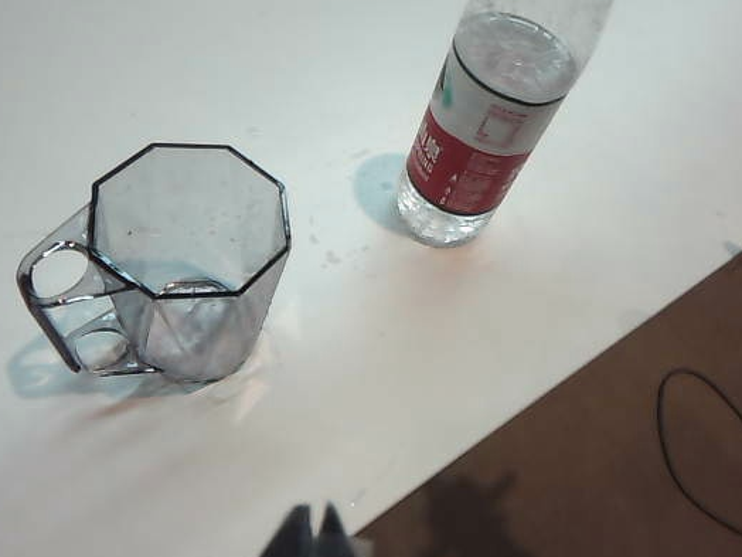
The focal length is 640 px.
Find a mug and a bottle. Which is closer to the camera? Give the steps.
Mug: at (181, 233), depth ≈ 33.2 cm
Bottle: at (530, 24), depth ≈ 28.3 cm
Comparison: 28.3 < 33.2
Answer: bottle
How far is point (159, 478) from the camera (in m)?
0.300
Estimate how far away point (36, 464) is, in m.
0.292
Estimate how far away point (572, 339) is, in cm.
39.6
